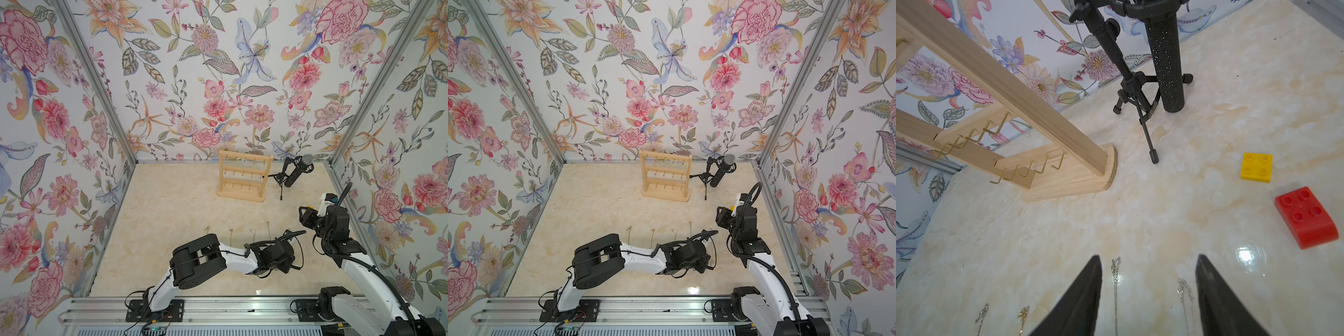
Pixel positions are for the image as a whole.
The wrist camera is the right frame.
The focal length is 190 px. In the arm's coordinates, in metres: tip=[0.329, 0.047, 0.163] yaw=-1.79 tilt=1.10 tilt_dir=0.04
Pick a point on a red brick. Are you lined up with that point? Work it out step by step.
Red brick: pixel (1306, 217)
Going straight down, the gripper lands at: (1209, 281)
Offset right in the picture ≈ 0.106 m
Offset up in the picture ≈ 0.050 m
Picture right, in the arm's axes = (cos(yaw), sin(yaw)) = (cos(-1.79), sin(-1.79)) = (-0.217, -0.976)
Picture up, in the arm's axes = (-sin(yaw), cos(yaw)) = (0.976, -0.217)
Move = offset right × picture right + offset up × picture up = 0.106 × (-0.217, -0.976) + 0.050 × (0.976, -0.217) = (0.026, -0.114) m
New position = tip + move = (0.329, 0.047) + (0.026, -0.114) = (0.355, -0.067) m
Length of the move = √(0.026² + (-0.114)²) = 0.117 m
Lined up (within 0.02 m)? 0.117 ≥ 0.02, so no
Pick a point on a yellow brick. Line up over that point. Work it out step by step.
Yellow brick: pixel (1256, 168)
Going straight down, the gripper lands at: (1209, 281)
Offset right in the picture ≈ 0.079 m
Offset up in the picture ≈ 0.113 m
Picture right, in the arm's axes = (cos(yaw), sin(yaw)) = (cos(-1.79), sin(-1.79)) = (-0.217, -0.976)
Picture up, in the arm's axes = (-sin(yaw), cos(yaw)) = (0.976, -0.217)
Move = offset right × picture right + offset up × picture up = 0.079 × (-0.217, -0.976) + 0.113 × (0.976, -0.217) = (0.093, -0.102) m
New position = tip + move = (0.329, 0.047) + (0.093, -0.102) = (0.422, -0.055) m
Length of the move = √(0.093² + (-0.102)²) = 0.138 m
Lined up before the move (within 0.02 m)? 0.138 ≥ 0.02, so no
